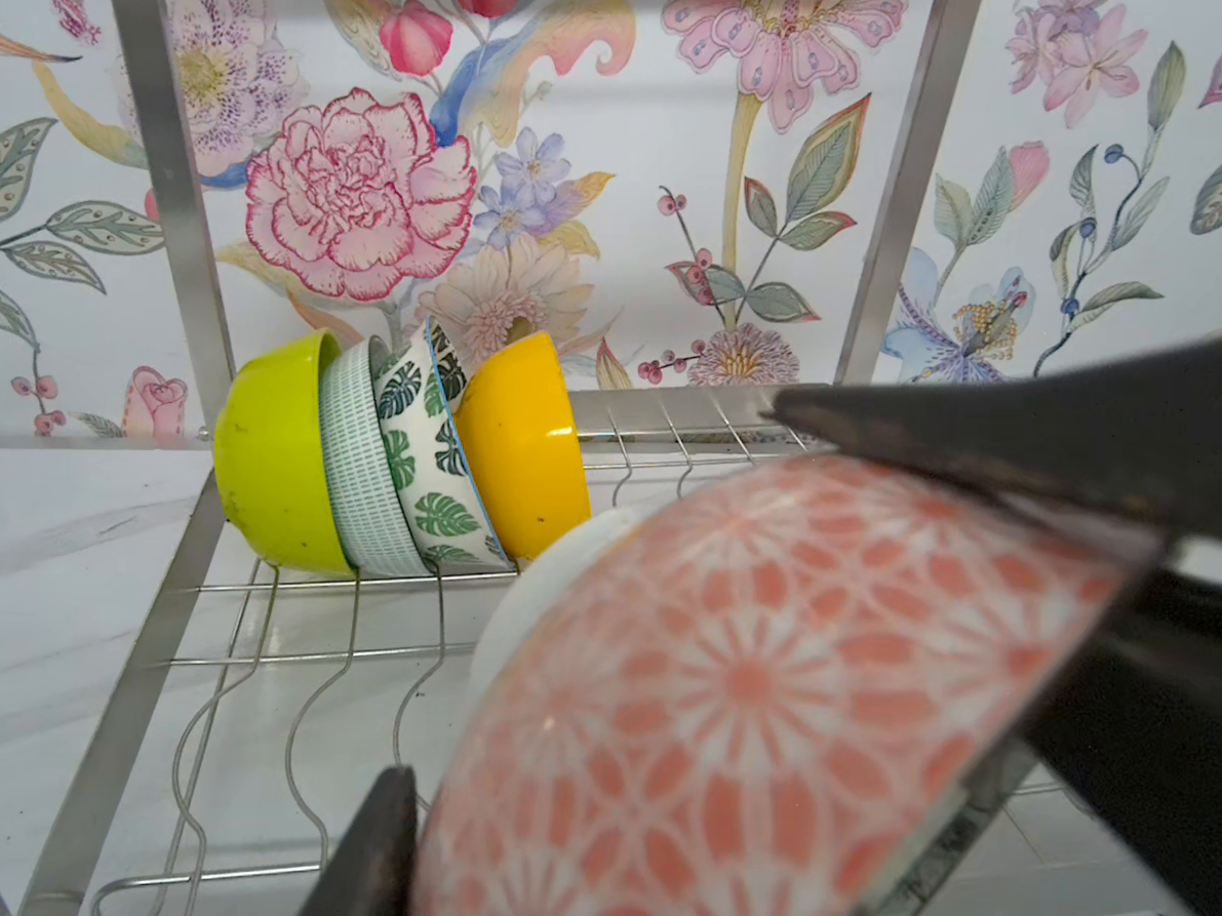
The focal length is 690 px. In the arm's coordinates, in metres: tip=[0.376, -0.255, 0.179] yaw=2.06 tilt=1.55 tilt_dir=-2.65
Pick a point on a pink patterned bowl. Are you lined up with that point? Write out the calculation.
Pink patterned bowl: at (726, 734)
Going straight down, the gripper lands at: (516, 818)
Offset right in the image ≈ 0.015 m
Offset up in the image ≈ -0.024 m (measured parallel to the ground, though from here the point appears above the landing spot)
Image right, in the arm's axes = (cos(yaw), sin(yaw)) = (cos(2.06), sin(2.06)) = (-0.470, 0.883)
Image up, in the arm's axes = (-sin(yaw), cos(yaw)) = (-0.883, -0.470)
Move = offset right × image right + offset up × image up = 0.015 × (-0.470, 0.883) + (-0.024) × (-0.883, -0.470) = (0.014, 0.025) m
New position = tip + move = (0.376, -0.255) + (0.014, 0.025) = (0.390, -0.230) m
Length of the move = √(0.014² + 0.025²) = 0.029 m
Lined up (within 0.02 m)? 0.029 ≥ 0.02, so no
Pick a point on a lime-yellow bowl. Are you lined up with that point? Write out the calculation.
Lime-yellow bowl: at (268, 452)
Going straight down, the gripper lands at: (516, 818)
Offset right in the image ≈ -0.099 m
Offset up in the image ≈ 0.187 m
Image right, in the arm's axes = (cos(yaw), sin(yaw)) = (cos(2.06), sin(2.06)) = (-0.470, 0.883)
Image up, in the arm's axes = (-sin(yaw), cos(yaw)) = (-0.883, -0.470)
Move = offset right × image right + offset up × image up = -0.099 × (-0.470, 0.883) + 0.187 × (-0.883, -0.470) = (-0.119, -0.175) m
New position = tip + move = (0.376, -0.255) + (-0.119, -0.175) = (0.257, -0.430) m
Length of the move = √((-0.119)² + (-0.175)²) = 0.212 m
Lined up (within 0.02 m)? 0.212 ≥ 0.02, so no
